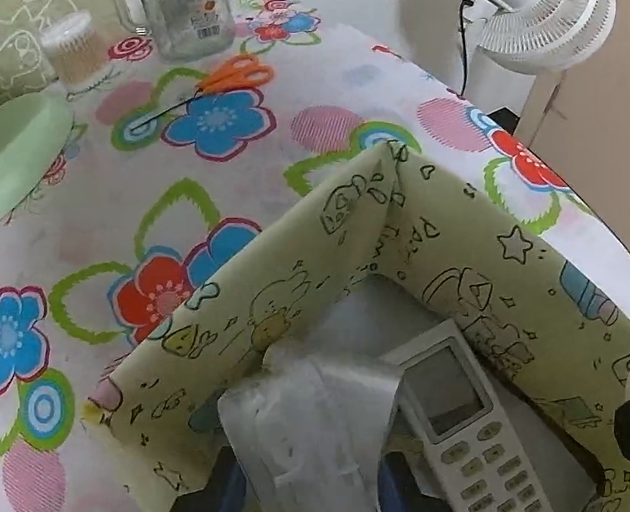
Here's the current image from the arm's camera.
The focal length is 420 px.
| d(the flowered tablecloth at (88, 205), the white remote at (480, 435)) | 29.3 cm |
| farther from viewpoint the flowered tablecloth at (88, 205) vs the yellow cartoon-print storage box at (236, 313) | the flowered tablecloth |
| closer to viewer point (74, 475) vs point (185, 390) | point (185, 390) |
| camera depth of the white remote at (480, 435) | 16.2 cm |
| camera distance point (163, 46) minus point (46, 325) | 11.4 cm |
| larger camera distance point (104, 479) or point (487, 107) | point (487, 107) |
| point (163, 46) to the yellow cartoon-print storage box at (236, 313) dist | 32.6 cm |
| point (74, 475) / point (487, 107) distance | 134.5 cm |
